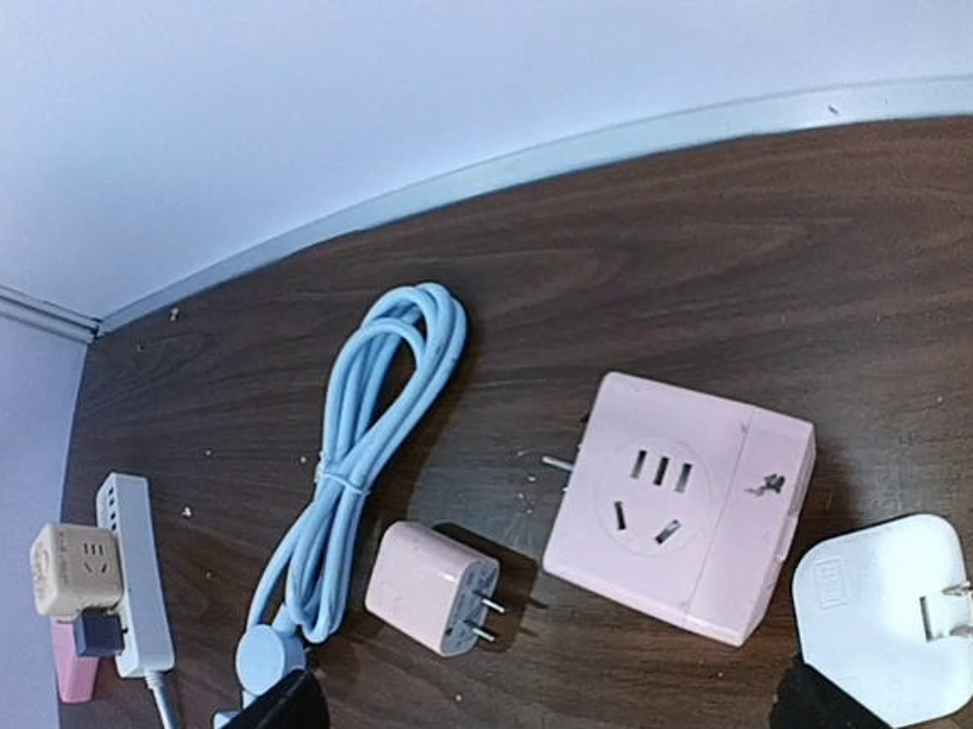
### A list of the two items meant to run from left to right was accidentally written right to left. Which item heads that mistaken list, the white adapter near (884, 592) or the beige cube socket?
The white adapter

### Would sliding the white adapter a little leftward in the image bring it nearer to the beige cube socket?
Yes

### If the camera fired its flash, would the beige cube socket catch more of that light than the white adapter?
No

